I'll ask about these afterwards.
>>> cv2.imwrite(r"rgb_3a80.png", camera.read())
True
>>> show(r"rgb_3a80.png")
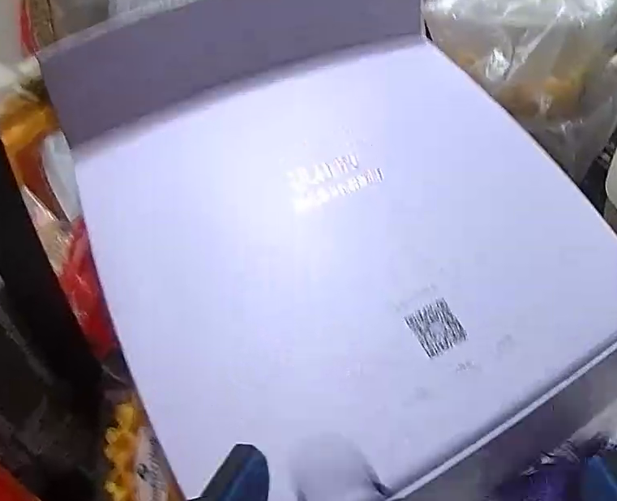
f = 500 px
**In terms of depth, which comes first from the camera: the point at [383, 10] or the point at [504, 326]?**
the point at [504, 326]

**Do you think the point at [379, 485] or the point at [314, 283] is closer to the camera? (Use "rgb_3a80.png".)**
the point at [379, 485]

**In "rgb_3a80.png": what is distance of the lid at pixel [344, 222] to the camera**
7.5 inches

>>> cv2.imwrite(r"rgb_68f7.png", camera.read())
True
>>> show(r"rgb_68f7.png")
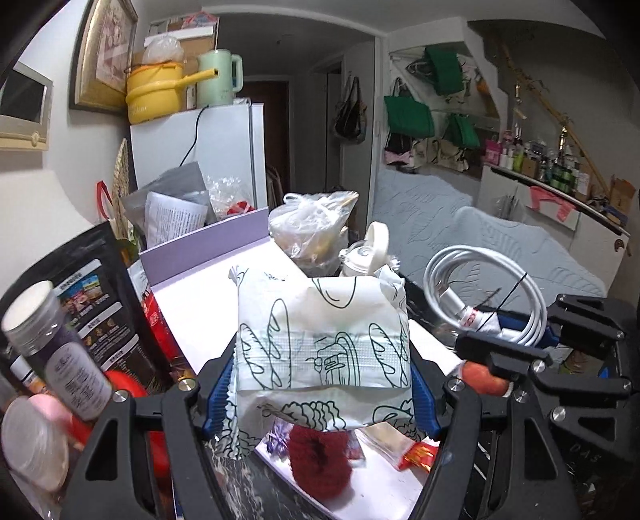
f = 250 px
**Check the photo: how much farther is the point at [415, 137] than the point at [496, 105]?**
20.7 inches

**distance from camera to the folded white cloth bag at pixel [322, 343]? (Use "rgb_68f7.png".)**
3.4 inches

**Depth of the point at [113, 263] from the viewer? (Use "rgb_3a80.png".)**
7.2 inches

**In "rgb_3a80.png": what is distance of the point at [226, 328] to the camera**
6.6 inches

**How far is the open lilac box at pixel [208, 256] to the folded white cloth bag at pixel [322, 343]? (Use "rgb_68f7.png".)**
10.9 inches

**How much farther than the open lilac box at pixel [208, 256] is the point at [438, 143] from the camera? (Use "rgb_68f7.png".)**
57.0 inches

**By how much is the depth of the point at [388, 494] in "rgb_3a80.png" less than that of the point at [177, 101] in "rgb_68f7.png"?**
16.0 inches

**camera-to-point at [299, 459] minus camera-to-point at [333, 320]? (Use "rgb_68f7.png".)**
3.5 inches

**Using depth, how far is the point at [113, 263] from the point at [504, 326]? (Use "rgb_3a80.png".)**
5.9 inches

